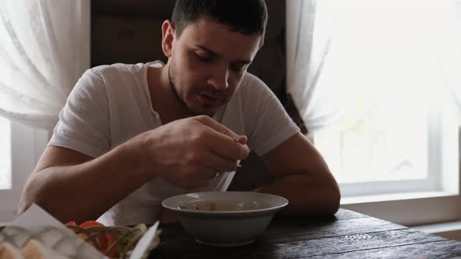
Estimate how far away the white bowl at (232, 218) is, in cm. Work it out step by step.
Endpoints: (161, 204), (288, 204)
Physical size ≈ 24.3 cm
Size in pixels = 288 - 161 = 127 px
Focal length ≈ 420 px
Depth = focal length · physical size / size in pixels = 420 · 24.3 / 127 = 80.4 cm
